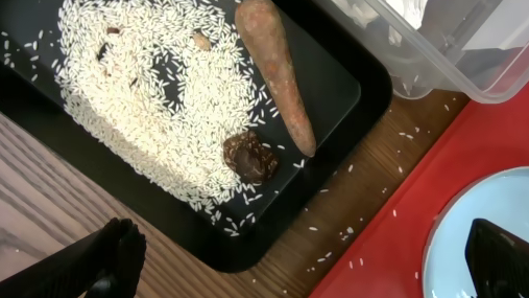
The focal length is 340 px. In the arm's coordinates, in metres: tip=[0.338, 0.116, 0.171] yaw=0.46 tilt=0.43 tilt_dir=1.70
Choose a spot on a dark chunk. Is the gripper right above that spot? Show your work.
Dark chunk: at (249, 158)
Going straight down, the gripper lands at: (271, 149)
Offset right in the image ≈ -0.017 m
Offset up in the image ≈ -0.004 m
Image right, in the arm's axes = (cos(yaw), sin(yaw)) = (cos(0.46), sin(0.46)) = (0.896, 0.444)
Image up, in the arm's axes = (-sin(yaw), cos(yaw)) = (-0.444, 0.896)
Move = offset right × image right + offset up × image up = -0.017 × (0.896, 0.444) + (-0.004) × (-0.444, 0.896) = (-0.013, -0.011) m
New position = tip + move = (0.338, 0.116) + (-0.013, -0.011) = (0.325, 0.105) m
Distance to move = √((-0.013)² + (-0.011)²) = 0.017 m
Lined up (within 0.02 m)? 0.017 < 0.02, so yes
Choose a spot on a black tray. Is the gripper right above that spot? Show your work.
Black tray: at (342, 77)
Going straight down, the gripper lands at: (271, 149)
Offset right in the image ≈ 0.057 m
Offset up in the image ≈ 0.057 m
Image right, in the arm's axes = (cos(yaw), sin(yaw)) = (cos(0.46), sin(0.46)) = (0.896, 0.444)
Image up, in the arm's axes = (-sin(yaw), cos(yaw)) = (-0.444, 0.896)
Move = offset right × image right + offset up × image up = 0.057 × (0.896, 0.444) + 0.057 × (-0.444, 0.896) = (0.026, 0.076) m
New position = tip + move = (0.338, 0.116) + (0.026, 0.076) = (0.364, 0.192) m
Distance to move = √(0.026² + 0.076²) = 0.080 m
Lined up (within 0.02 m)? 0.080 ≥ 0.02, so no
